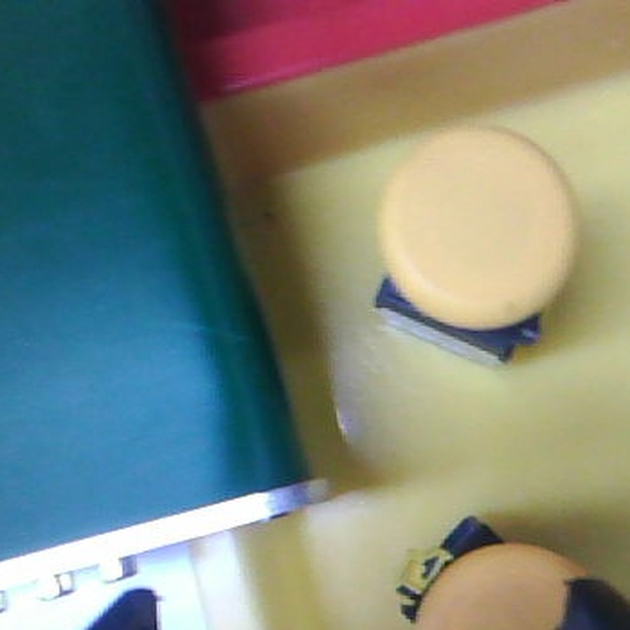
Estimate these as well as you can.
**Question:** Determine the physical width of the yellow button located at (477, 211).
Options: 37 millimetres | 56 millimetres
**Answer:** 37 millimetres

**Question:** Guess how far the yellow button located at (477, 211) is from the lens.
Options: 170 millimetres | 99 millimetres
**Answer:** 170 millimetres

